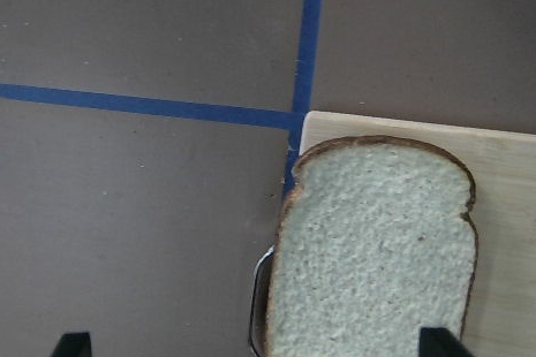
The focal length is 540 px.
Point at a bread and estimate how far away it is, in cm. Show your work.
Location: (375, 257)
Edge pixels: (277, 239), (471, 275)
Span in the image = √((471 − 277)² + (275 − 239)²) = 197 px
Actual span ≈ 9.9 cm
Distance = focal length × actual span / span in the image = 540 × 9.9 / 197 = 27.1 cm
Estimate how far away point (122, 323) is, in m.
0.361
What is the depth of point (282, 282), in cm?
30.0
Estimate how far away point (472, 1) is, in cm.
27.7
